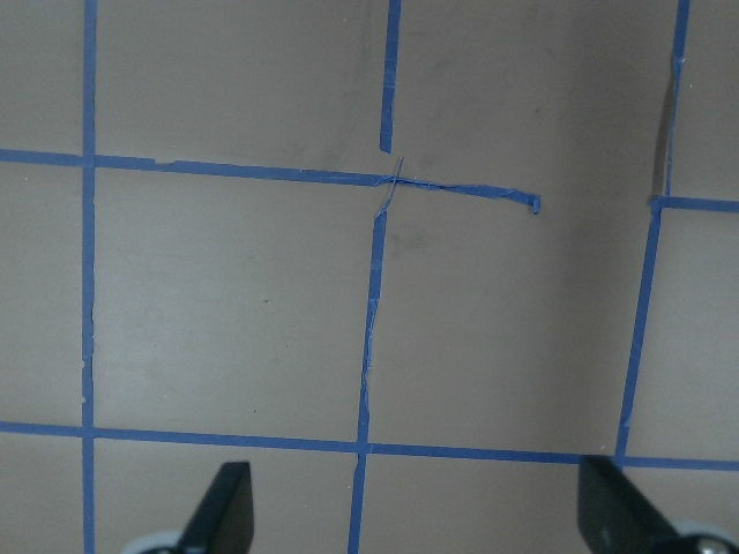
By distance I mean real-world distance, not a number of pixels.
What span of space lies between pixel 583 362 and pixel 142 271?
0.394 metres

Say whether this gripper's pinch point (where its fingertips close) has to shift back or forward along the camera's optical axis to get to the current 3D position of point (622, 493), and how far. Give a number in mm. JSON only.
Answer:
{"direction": "back", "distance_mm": 39}

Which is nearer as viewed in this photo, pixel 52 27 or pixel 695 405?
pixel 52 27

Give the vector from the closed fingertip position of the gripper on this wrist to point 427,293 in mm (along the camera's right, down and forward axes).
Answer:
(37, -45, 305)

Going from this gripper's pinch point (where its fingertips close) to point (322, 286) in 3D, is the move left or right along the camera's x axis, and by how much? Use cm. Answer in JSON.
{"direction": "left", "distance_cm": 5.4}

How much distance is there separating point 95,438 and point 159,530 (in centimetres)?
10.4

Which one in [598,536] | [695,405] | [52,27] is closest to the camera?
[598,536]

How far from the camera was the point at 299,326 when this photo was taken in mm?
467

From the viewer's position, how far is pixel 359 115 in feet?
1.453

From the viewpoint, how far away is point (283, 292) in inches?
18.20

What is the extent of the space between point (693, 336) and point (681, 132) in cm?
18.0

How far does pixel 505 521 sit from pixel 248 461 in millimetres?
244

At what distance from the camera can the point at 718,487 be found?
0.500 m

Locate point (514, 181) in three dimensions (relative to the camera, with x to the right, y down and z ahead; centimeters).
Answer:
(12.1, -8.2, 45.4)

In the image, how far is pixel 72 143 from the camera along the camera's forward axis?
440 millimetres

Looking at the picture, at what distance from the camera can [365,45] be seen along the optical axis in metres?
0.435

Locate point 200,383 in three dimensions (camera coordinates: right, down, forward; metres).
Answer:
(-0.150, 0.092, 0.472)

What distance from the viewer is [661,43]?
440mm

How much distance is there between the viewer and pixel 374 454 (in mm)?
486

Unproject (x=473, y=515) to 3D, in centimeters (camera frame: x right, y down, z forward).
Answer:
(9.6, 22.0, 49.7)

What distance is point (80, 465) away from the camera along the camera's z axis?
0.479 meters

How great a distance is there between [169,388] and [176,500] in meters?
0.106

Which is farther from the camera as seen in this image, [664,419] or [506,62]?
[664,419]

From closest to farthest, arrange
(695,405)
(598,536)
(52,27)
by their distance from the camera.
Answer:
(598,536), (52,27), (695,405)

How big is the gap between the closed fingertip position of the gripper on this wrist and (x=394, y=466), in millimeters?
347

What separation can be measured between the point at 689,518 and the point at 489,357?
254 mm

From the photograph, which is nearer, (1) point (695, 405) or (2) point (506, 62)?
(2) point (506, 62)
